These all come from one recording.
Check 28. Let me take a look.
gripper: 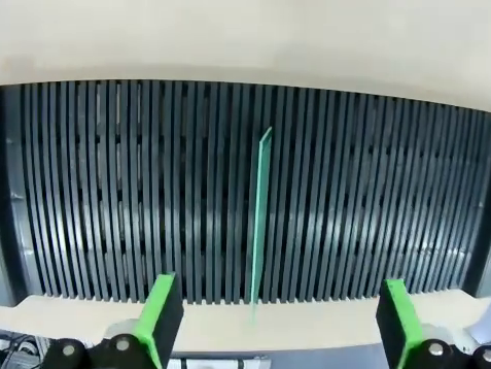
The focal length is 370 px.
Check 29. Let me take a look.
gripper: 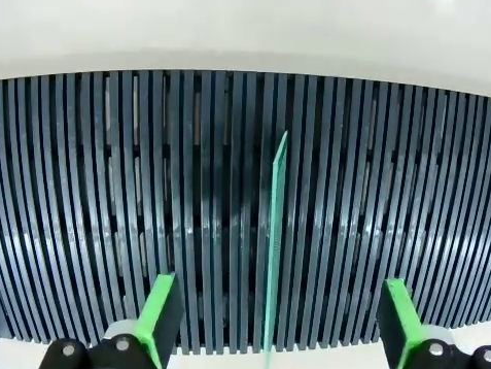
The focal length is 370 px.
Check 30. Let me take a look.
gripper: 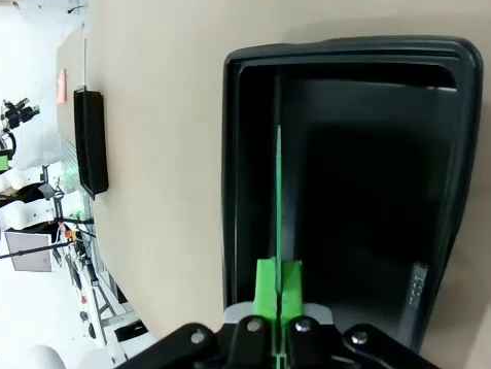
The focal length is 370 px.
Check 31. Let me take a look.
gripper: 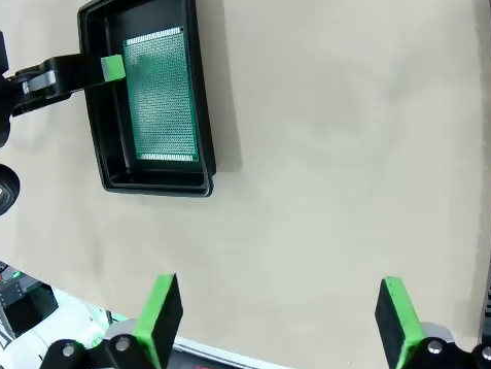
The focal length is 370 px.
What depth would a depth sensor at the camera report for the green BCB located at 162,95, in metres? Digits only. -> 0.328
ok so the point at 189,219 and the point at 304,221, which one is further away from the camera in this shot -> point at 189,219
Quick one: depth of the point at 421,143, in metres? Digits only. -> 0.231
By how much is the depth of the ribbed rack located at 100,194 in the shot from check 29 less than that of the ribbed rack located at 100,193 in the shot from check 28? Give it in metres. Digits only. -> 0.075
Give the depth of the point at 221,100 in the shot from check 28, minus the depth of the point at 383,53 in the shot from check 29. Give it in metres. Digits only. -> 0.051
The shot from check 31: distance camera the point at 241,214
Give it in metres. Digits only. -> 0.324
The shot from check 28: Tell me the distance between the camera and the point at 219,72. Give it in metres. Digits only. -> 0.271
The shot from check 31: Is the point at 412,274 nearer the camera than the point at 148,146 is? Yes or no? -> Yes.
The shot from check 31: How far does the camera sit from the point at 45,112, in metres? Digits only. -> 0.437
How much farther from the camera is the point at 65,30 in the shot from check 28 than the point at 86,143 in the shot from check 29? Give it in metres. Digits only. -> 0.065
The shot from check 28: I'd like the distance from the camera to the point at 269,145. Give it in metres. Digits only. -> 0.265
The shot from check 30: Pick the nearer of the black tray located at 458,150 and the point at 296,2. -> black tray located at 458,150
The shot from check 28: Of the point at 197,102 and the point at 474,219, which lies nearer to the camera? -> point at 197,102
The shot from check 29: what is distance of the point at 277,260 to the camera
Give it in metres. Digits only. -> 0.212
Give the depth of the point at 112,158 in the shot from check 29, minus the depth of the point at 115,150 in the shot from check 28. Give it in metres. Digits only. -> -0.068
